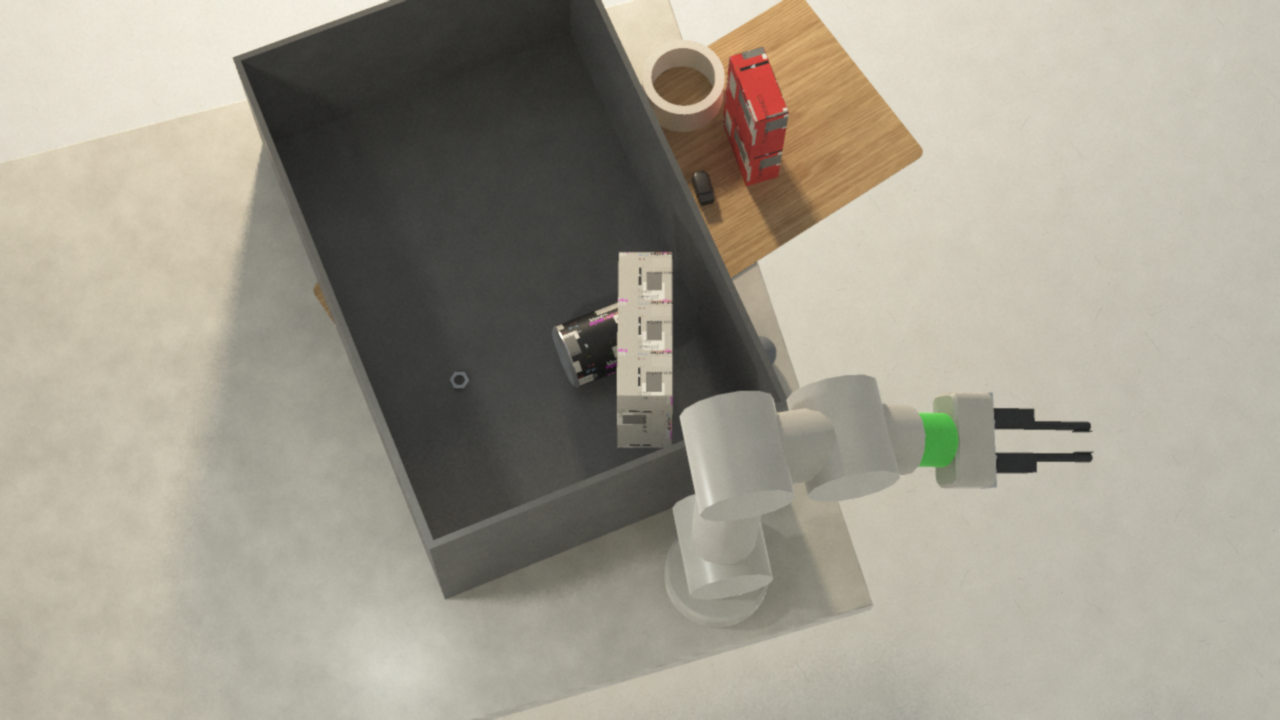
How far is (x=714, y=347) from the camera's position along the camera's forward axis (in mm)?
2536

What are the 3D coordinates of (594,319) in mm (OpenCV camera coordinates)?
(-51, -45, 2472)

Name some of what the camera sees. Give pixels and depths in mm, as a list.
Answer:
- box [754,116]: 2442 mm
- plug [703,188]: 2587 mm

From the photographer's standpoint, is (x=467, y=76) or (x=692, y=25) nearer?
(x=467, y=76)

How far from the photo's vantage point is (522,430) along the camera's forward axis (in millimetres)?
2500

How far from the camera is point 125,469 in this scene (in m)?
2.48

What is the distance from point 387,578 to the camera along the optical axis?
2444 mm

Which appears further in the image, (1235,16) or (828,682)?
(1235,16)

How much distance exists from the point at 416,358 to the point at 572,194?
0.27 m

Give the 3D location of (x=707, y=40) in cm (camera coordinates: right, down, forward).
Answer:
(10.4, -49.2, 339.8)

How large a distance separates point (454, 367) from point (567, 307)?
148mm

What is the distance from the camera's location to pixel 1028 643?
308.8cm

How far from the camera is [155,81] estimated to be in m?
3.36

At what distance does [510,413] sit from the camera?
2.51 metres

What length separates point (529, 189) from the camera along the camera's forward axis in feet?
8.53

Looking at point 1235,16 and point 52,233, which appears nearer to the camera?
point 52,233

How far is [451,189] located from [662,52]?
0.976 feet

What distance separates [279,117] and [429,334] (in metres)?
0.31
